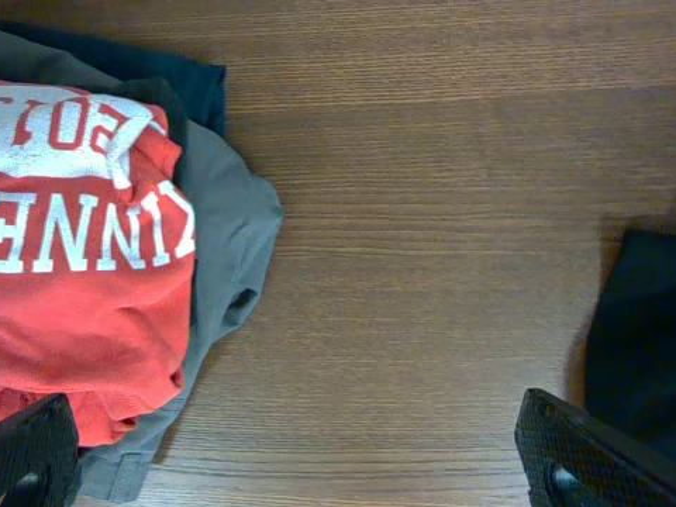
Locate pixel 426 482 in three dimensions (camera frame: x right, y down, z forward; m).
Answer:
(0.062, 0.162, 0.327)

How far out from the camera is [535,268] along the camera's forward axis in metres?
0.318

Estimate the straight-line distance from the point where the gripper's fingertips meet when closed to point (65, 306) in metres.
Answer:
0.168

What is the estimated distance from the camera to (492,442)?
12.74 inches

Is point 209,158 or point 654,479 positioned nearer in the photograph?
point 654,479

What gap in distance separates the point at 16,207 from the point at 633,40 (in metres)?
0.376

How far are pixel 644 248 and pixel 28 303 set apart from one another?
0.361 meters

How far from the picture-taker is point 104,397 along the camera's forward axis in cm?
23.3

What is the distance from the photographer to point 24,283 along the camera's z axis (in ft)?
0.665

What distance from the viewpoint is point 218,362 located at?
332mm

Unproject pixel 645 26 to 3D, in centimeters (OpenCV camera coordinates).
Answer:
(19.6, -14.6, 30.8)

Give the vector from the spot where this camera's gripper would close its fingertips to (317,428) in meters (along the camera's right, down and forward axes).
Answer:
(-0.006, 0.093, 0.235)

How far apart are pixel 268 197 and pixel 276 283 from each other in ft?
0.242

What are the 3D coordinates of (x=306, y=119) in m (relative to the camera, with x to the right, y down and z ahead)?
(-0.023, -0.095, 0.321)

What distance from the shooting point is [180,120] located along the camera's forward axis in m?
0.269

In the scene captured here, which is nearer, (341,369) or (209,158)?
(209,158)

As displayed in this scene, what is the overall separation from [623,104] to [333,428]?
29.2 centimetres

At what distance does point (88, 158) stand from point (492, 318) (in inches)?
10.56

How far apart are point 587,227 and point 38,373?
336 millimetres

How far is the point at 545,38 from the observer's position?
1.020 ft

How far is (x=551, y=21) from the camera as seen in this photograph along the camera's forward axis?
1.018 feet

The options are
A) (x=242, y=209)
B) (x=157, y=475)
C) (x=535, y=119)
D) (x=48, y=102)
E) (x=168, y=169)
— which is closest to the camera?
(x=48, y=102)

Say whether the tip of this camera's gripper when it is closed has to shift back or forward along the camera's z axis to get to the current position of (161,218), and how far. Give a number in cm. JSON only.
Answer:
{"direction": "forward", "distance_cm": 14.2}

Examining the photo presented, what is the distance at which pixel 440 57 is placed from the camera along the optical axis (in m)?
0.315

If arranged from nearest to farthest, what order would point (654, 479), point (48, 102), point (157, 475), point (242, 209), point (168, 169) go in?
1. point (654, 479)
2. point (48, 102)
3. point (168, 169)
4. point (242, 209)
5. point (157, 475)

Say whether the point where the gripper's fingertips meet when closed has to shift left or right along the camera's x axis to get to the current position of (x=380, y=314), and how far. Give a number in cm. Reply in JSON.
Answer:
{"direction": "right", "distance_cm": 3.8}

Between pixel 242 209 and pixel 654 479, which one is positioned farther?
pixel 242 209
